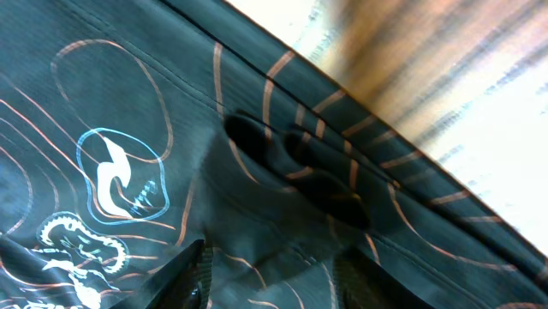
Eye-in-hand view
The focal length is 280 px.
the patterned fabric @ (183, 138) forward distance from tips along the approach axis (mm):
13
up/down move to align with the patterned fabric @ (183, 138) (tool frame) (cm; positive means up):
3.8
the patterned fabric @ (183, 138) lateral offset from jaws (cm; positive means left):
2.9
